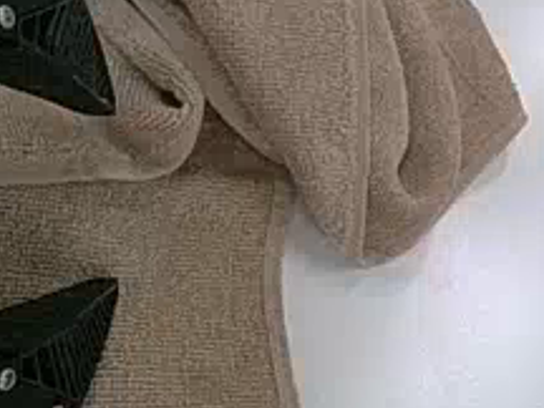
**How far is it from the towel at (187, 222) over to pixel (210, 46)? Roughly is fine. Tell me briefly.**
About 73 mm apart.

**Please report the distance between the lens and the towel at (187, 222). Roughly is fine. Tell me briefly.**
Looks like 229 mm.

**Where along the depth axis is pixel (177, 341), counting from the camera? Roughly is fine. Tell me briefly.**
Somewhere near 214 mm.

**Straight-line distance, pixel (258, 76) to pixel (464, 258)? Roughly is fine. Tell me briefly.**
About 149 mm.

